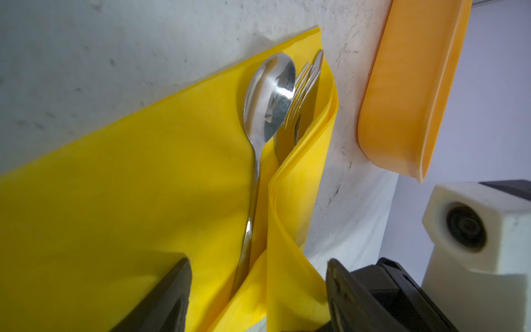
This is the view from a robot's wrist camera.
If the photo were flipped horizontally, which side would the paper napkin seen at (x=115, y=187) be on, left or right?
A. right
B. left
A. right
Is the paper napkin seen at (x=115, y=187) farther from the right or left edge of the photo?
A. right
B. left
A. right
